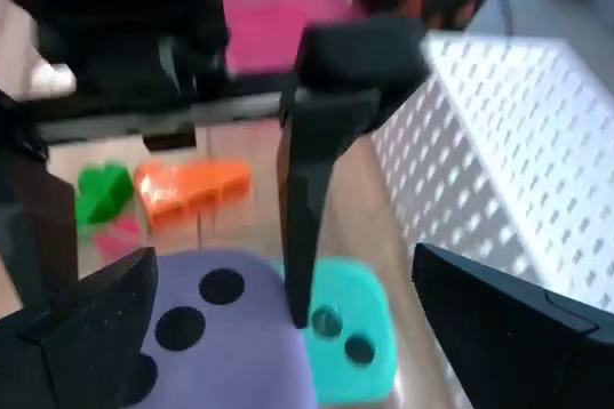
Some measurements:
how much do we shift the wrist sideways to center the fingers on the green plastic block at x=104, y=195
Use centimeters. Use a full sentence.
To line the gripper up with the green plastic block at x=104, y=195, it needs to move 14 centimeters to the left.
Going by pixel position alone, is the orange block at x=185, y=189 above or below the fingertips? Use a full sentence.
The orange block at x=185, y=189 appears above the fingertips in the image.
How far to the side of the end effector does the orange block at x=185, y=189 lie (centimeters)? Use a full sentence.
I need to move sideways to line up with the orange block at x=185, y=189, and the move is 7 centimeters to the left.
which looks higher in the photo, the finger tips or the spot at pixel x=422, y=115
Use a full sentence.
In the photo, the spot at pixel x=422, y=115 appears higher than the finger tips.
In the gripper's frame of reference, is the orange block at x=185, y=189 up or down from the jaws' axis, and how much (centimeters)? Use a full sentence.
In the gripper's frame, the vertical correction needed to align with the orange block at x=185, y=189 is 4 centimeters down.
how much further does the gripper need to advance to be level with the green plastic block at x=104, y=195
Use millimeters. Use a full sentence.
In the pointing direction, the distance still to close between the jaws and the green plastic block at x=104, y=195 is 189 millimeters.
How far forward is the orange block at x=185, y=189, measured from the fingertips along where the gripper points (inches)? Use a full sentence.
Measured along the approach axis, the fingertips are short of the orange block at x=185, y=189 by 8 inches.
